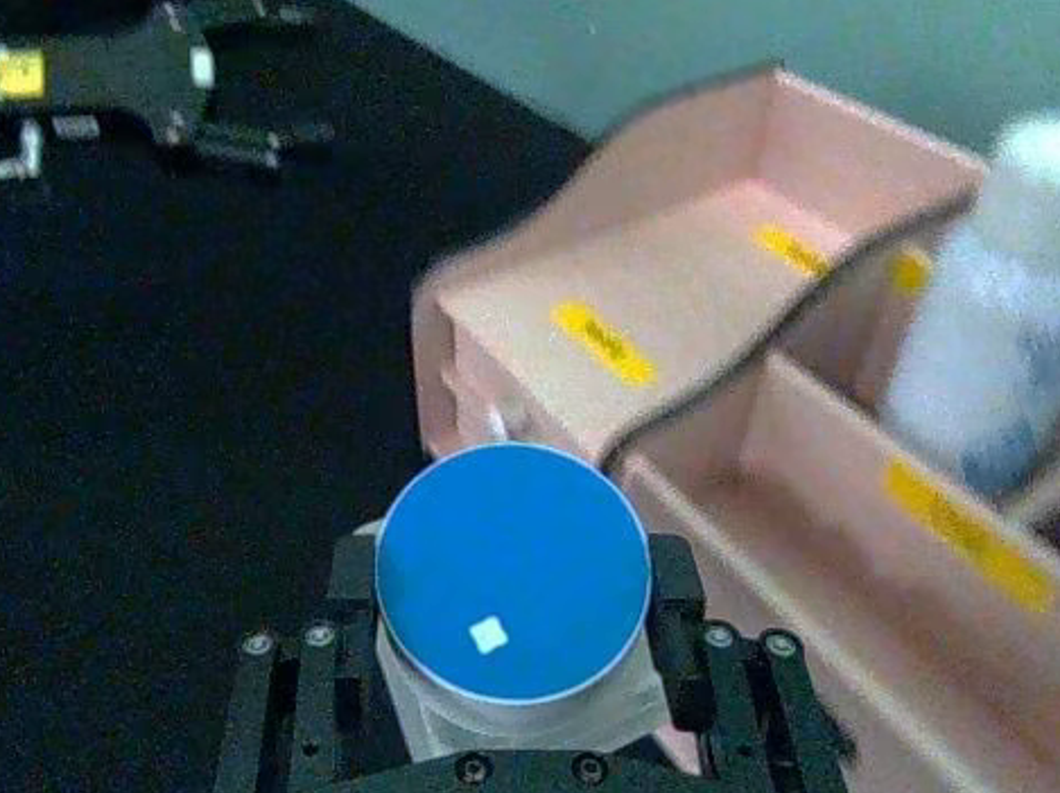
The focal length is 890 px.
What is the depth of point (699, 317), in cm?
33.5
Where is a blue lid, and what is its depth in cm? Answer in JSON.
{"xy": [514, 579], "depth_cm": 14.7}
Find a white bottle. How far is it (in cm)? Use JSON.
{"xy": [1015, 310], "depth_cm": 22.4}
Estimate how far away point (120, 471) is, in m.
0.386
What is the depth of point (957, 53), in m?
0.396
